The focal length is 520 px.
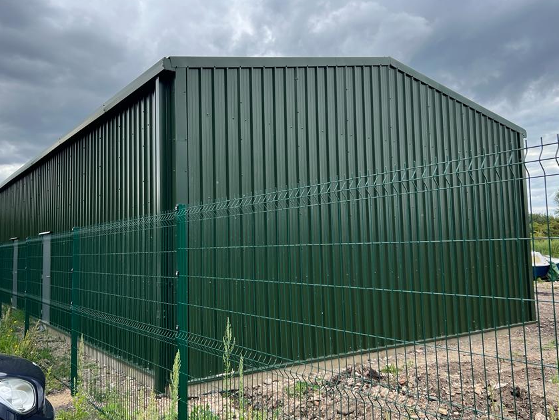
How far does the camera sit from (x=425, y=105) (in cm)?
1059

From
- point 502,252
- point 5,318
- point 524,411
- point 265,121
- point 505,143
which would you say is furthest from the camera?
point 505,143

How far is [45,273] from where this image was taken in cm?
871

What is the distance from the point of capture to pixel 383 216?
28.7ft

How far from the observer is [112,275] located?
604cm

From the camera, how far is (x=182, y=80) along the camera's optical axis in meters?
7.43

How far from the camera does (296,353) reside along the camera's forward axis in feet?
25.2

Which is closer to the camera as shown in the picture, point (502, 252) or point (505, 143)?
point (502, 252)

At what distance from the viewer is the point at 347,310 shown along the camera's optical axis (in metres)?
8.53

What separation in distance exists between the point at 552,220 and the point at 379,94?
7.44 metres

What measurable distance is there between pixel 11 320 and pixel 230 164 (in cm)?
553

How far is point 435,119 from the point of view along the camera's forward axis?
1074 cm

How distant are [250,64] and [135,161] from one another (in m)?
2.61

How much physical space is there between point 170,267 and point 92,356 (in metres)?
1.72

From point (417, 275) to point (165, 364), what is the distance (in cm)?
472

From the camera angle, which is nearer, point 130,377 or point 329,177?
point 130,377

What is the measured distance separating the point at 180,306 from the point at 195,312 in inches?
98.0

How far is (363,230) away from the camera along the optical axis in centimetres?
832

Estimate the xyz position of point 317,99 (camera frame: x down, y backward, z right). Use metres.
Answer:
(-1.87, -8.84, 0.65)

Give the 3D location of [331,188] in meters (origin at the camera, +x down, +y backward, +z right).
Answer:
(-0.34, -8.36, 0.84)

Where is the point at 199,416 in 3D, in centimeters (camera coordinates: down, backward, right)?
(175, -445, -68)

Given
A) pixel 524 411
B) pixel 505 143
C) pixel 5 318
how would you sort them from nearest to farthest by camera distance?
pixel 524 411 < pixel 5 318 < pixel 505 143

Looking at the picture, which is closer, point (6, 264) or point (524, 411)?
point (524, 411)
